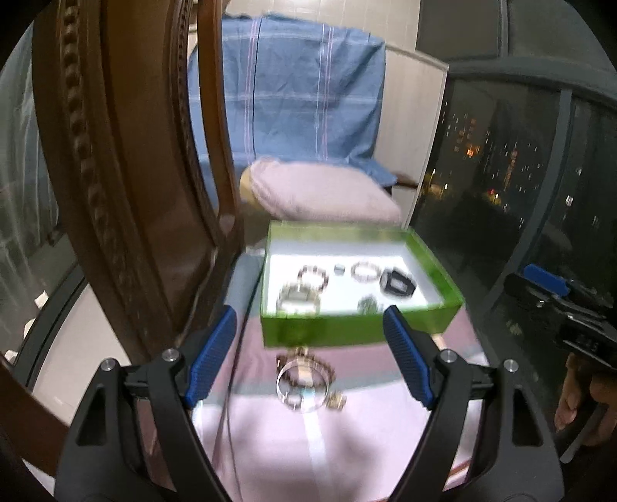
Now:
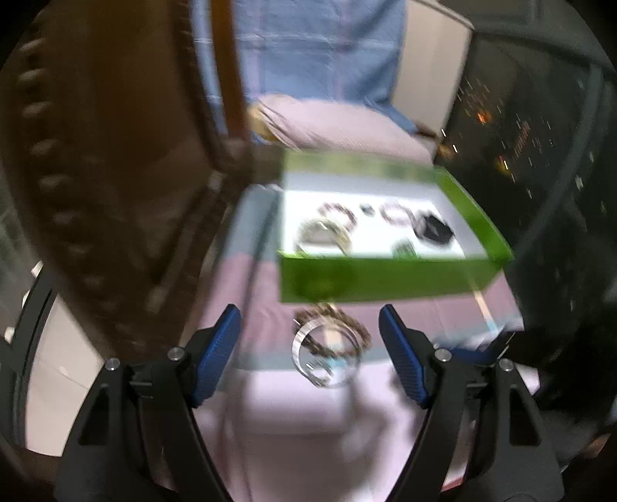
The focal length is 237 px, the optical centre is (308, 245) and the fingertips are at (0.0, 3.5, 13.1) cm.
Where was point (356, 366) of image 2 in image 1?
[324, 396]
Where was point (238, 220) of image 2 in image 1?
[231, 284]
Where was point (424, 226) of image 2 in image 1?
[387, 282]
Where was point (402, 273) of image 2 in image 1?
[365, 324]
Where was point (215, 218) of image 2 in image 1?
[215, 286]
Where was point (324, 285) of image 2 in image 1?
[300, 334]
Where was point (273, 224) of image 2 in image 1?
[260, 287]
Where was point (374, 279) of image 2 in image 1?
[341, 329]
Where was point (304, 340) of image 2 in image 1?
[283, 374]
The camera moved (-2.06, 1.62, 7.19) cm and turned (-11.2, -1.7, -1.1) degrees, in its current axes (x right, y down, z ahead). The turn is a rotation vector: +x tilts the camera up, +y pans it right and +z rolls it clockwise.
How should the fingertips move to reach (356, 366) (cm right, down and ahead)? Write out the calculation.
Same point in image 1: (324, 396)
Lens distortion: too large to triangulate
Estimated depth: about 18.8 cm
Right of the camera: about 4.3 cm
Down from the camera: about 10.7 cm
From the fingertips = (right, down, depth) - fingertips = (4.3, 10.7, 18.8) - (0.0, 3.5, 13.1) = (4.3, 7.2, 5.7) cm
Between the fingers? no
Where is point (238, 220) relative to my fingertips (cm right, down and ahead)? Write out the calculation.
Same point in image 1: (231, 284)
Lens distortion: too large to triangulate
Estimated depth: about 26.1 cm
Right of the camera: about -8.1 cm
Down from the camera: about -2.9 cm
From the fingertips = (right, down, depth) - fingertips = (-8.1, -2.9, 26.1) - (0.0, 3.5, 13.1) = (-8.1, -6.4, 13.0) cm
Between the fingers? no
